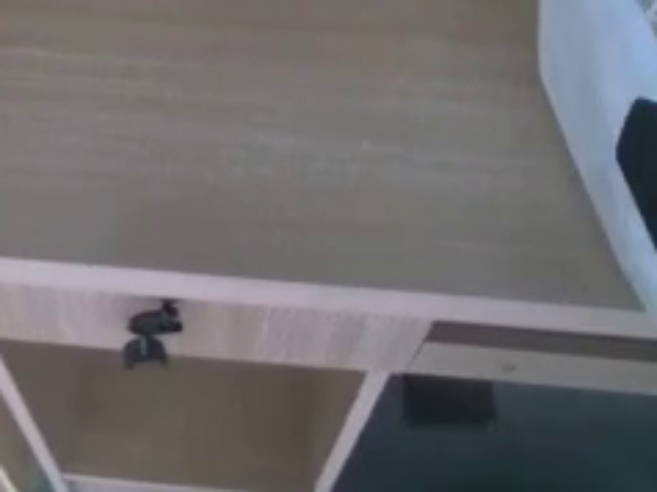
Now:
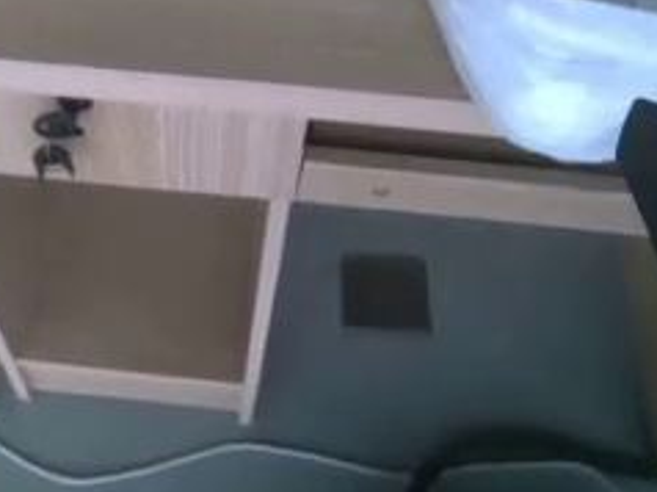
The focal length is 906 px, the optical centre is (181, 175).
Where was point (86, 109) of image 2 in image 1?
[186, 306]
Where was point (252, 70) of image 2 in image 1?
[388, 276]
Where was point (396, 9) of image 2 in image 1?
[542, 189]
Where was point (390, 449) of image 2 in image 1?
out of view
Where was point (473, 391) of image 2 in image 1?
[544, 489]
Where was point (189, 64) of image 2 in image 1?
[314, 269]
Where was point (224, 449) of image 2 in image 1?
out of view
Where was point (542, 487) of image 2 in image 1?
out of view
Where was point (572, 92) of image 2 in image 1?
out of view
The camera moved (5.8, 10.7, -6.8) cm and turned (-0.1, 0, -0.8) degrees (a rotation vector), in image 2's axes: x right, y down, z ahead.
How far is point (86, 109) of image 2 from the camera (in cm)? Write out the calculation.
Same point in image 1: (186, 306)
Lens distortion: small
Without the rotation = (186, 306) rotated by (0.1, 0, 0.8) degrees = (184, 304)
Shift in y = 304 - 109 = 195 px
Pixels from centre = 304 - 175 = 129 px
Depth = (focal length × move down - pixels from centre × move ahead) / shift = (906 × 10.7 - 129 × (-6.8)) / 195 = (9694.2 - (-877.2)) / 195 = 10571.4 / 195 = 54.2 cm
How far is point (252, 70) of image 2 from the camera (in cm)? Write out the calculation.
Same point in image 1: (388, 276)
Lens distortion: small
Without the rotation = (388, 276) rotated by (0.1, 0, 0.8) degrees = (387, 277)
Shift in y = 277 - 70 = 207 px
Pixels from centre = 277 - 175 = 102 px
Depth = (focal length × move down - pixels from centre × move ahead) / shift = (906 × 10.7 - 102 × (-6.8)) / 207 = (9694.2 - (-693.6)) / 207 = 10387.8 / 207 = 50.2 cm
